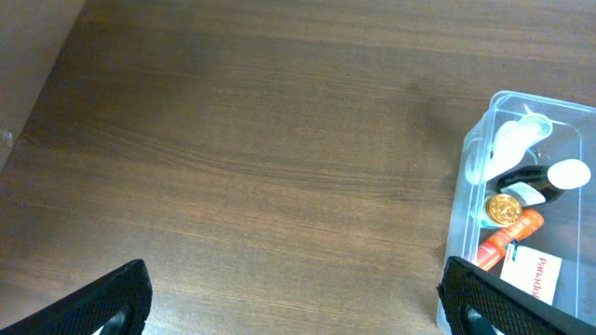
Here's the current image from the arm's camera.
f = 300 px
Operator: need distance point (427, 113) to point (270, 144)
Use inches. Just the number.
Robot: 10.2
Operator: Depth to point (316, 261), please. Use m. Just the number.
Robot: 0.429
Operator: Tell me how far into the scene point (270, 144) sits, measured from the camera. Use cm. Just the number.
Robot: 49.1
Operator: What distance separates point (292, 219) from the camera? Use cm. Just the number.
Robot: 45.0
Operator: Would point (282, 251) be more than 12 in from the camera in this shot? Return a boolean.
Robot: True
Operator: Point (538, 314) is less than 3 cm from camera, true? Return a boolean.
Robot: False
